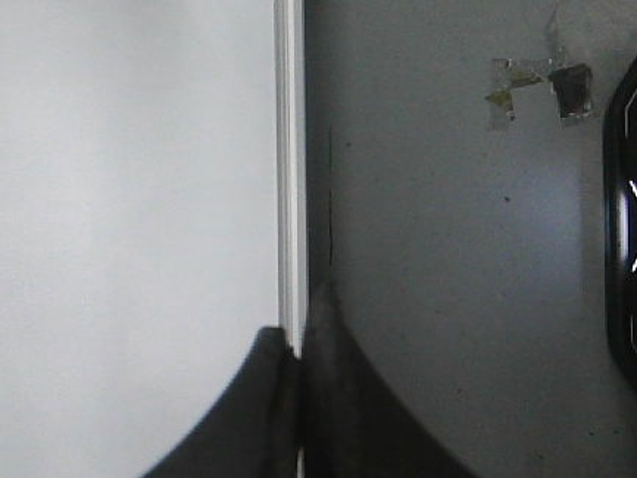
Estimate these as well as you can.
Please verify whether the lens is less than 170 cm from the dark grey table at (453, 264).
Yep
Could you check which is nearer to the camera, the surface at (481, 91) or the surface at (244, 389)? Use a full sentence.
Of the surface at (481, 91) and the surface at (244, 389), the one in front from the camera's view is the surface at (244, 389).
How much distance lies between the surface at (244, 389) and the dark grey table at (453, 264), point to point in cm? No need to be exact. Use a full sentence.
The surface at (244, 389) and the dark grey table at (453, 264) sit about 90 cm from each other.
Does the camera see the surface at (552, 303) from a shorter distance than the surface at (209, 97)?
Nope
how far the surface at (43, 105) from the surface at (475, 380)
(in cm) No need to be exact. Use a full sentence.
distance from the surface at (43, 105) to the surface at (475, 380) is roughly 81 cm
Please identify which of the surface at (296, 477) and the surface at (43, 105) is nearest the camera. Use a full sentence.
Comparing how far the surface at (296, 477) and the surface at (43, 105) are from the camera, the nearer is the surface at (296, 477).
